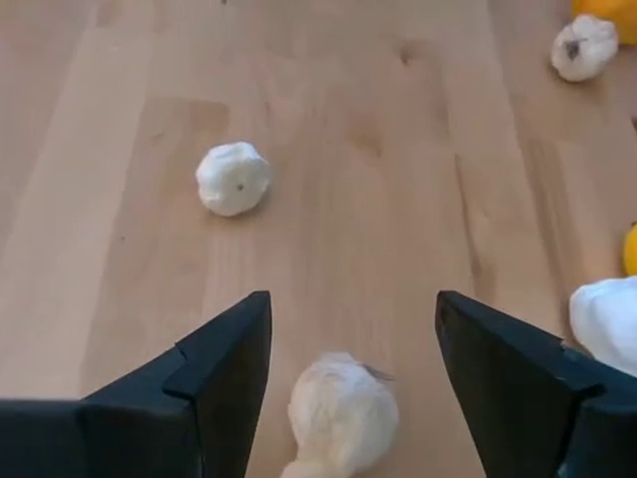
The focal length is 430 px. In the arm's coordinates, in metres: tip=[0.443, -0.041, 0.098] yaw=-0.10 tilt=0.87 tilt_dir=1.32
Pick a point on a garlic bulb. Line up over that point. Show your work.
Garlic bulb: at (343, 414)
Spot straight below the gripper: (315, 373)
Error right in the picture ≈ 0.009 m
Error up in the picture ≈ -0.016 m
Picture right, in the arm's axes = (cos(yaw), sin(yaw)) = (cos(-0.10), sin(-0.10)) = (0.995, -0.100)
Picture up, in the arm's axes = (-sin(yaw), cos(yaw)) = (0.100, 0.995)
Move = error right × picture right + error up × picture up = 0.009 × (0.995, -0.100) + (-0.016) × (0.100, 0.995) = (0.007, -0.017) m
Target = tip + move = (0.443, -0.041) + (0.007, -0.017) = (0.450, -0.058) m
Length of the move = √(0.007² + (-0.017)²) = 0.018 m
Lined up before moving (within 0.02 m)? 0.018 < 0.02, so yes
